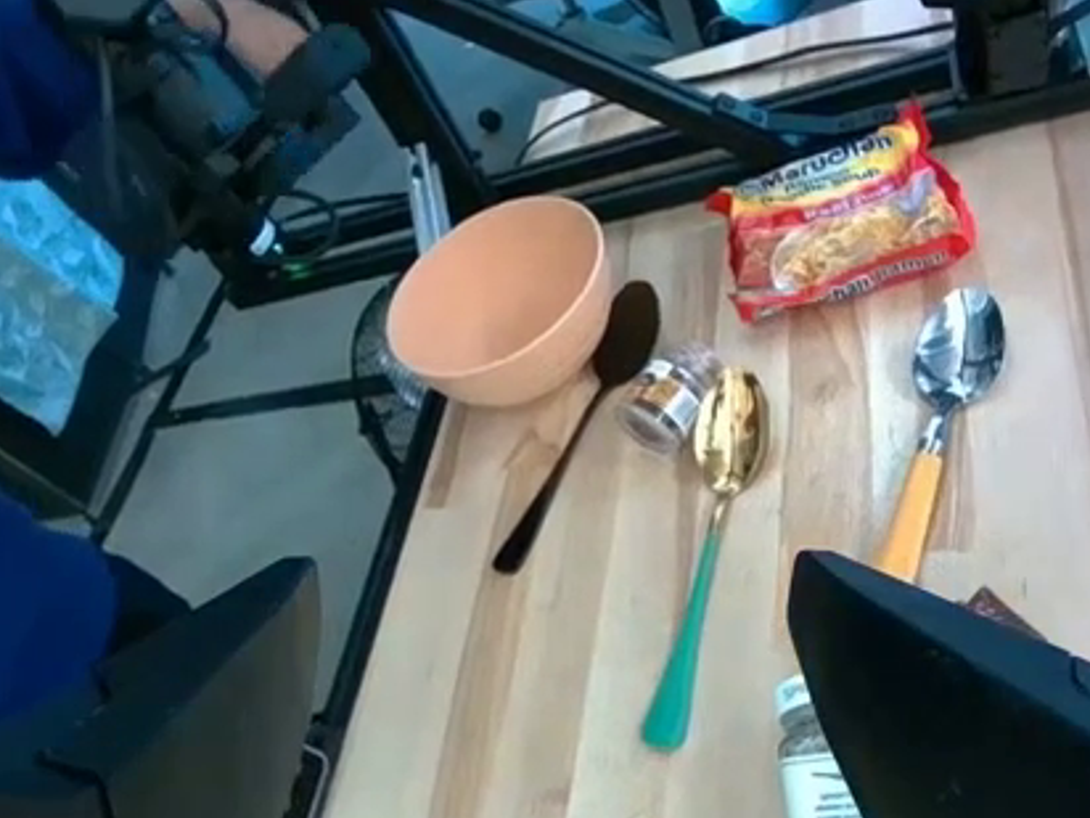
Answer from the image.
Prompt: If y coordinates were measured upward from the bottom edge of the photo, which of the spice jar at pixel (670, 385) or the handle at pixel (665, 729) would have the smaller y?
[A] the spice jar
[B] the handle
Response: [B]

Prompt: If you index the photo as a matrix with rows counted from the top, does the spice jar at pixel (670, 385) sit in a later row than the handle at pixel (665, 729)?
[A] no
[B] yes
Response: [A]

